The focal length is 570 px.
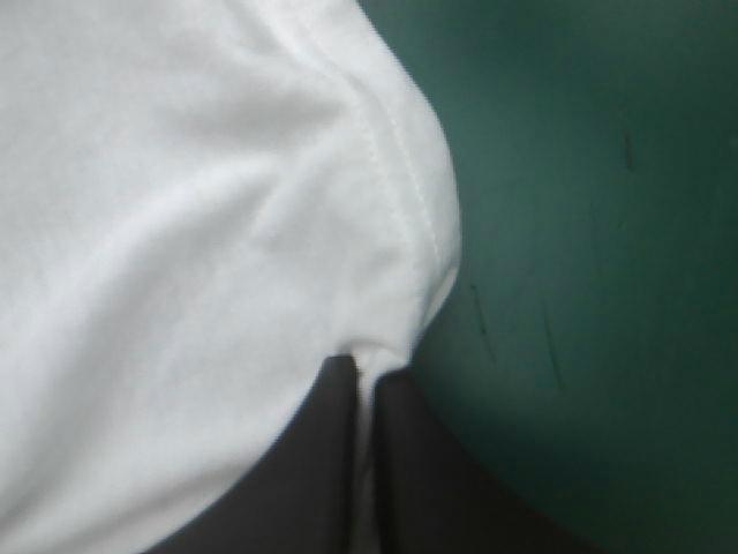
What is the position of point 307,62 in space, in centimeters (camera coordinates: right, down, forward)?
(-1.2, -3.8, 11.6)

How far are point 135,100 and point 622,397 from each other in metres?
0.117

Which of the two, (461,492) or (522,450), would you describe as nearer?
(461,492)

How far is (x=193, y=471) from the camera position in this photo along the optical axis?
114mm

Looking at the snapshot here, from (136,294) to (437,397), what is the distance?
64 millimetres

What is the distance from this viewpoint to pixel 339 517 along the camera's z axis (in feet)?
0.215

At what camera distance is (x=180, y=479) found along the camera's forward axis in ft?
0.374

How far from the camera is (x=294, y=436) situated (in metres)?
0.085

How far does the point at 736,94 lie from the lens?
11.8 cm

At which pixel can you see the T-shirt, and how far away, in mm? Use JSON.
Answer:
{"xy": [173, 208], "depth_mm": 116}

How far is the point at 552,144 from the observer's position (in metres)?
0.118

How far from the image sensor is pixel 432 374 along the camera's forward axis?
0.380 feet

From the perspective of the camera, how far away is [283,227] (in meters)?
0.117

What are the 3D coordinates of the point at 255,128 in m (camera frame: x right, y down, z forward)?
(-0.023, -0.025, 0.117)

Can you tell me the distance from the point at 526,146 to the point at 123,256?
0.085 m

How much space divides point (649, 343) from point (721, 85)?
0.180 feet
